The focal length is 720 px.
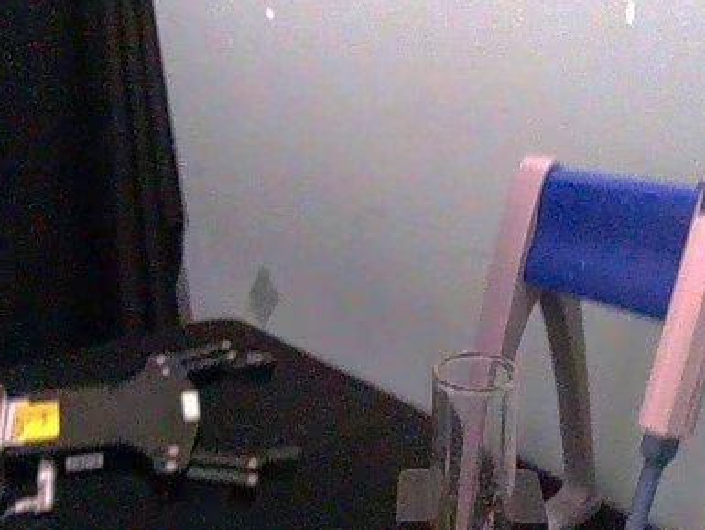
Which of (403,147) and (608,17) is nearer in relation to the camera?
(608,17)

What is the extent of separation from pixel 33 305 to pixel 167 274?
171 mm

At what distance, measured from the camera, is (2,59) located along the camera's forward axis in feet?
3.008

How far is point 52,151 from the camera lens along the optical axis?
973 millimetres

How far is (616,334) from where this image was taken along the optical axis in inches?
20.07

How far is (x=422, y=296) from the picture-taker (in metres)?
0.677

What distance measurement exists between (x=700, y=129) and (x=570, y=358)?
6.67 inches

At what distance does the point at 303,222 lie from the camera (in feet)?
2.645

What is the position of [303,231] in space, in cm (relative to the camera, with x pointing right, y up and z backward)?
(-5.2, 3.6, -81.0)

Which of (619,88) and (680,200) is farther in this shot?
(619,88)

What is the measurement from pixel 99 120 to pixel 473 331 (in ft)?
1.983

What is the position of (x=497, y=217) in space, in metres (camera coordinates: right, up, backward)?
(0.119, 0.039, -0.584)

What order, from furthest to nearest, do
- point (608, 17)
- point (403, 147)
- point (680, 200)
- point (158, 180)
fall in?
1. point (158, 180)
2. point (403, 147)
3. point (608, 17)
4. point (680, 200)

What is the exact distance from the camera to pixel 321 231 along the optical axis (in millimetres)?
782

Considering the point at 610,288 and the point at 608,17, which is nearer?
the point at 610,288

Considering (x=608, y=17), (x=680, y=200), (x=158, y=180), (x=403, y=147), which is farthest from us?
(x=158, y=180)

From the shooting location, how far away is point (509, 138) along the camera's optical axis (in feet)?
1.826

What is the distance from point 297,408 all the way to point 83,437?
33.2 cm

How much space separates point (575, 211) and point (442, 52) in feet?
0.846

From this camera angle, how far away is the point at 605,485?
1.761ft

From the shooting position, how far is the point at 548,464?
589mm

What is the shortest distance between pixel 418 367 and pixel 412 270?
9.7 centimetres

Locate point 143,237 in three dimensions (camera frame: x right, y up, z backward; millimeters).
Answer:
(-278, 37, -1010)
